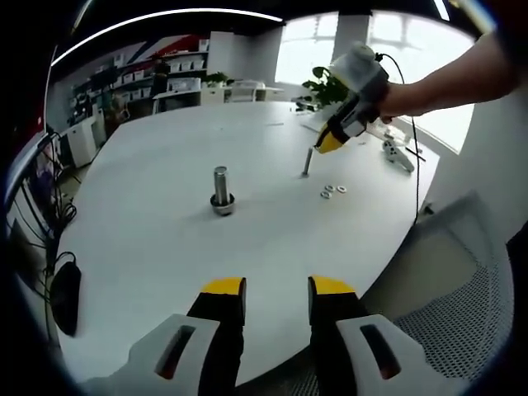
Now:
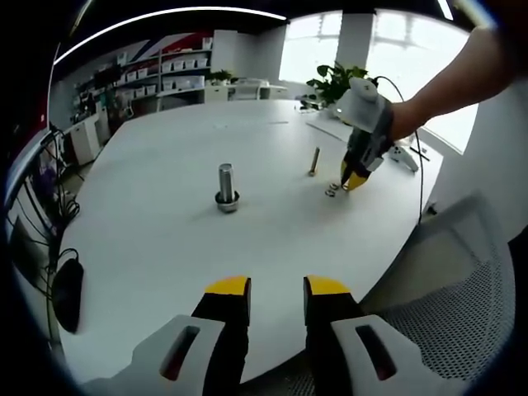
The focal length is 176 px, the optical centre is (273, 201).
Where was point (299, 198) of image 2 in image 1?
[295, 199]
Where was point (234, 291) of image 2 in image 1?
[229, 291]
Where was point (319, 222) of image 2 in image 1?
[315, 223]
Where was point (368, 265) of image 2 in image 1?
[364, 265]
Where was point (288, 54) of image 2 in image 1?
[284, 55]
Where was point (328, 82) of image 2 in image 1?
[324, 83]
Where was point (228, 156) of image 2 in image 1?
[224, 158]
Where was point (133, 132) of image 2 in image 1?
[129, 134]
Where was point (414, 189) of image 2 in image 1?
[410, 188]
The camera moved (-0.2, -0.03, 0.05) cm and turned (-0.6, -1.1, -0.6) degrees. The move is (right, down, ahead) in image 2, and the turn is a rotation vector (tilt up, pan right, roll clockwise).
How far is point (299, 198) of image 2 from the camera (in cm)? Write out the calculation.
Match in image 1: (295, 199)
Lens distortion: small
With the camera's turn undone = (295, 199) rotated by (0.6, 1.1, 0.6) degrees = (298, 197)
Shift in x = 298 - 299 = -1 px, too small to triangulate
Depth by eye ≈ 29.2 cm
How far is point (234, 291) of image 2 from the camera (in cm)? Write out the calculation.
Match in image 1: (229, 291)
Lens distortion: too large to triangulate
Depth by eye ≈ 8.6 cm
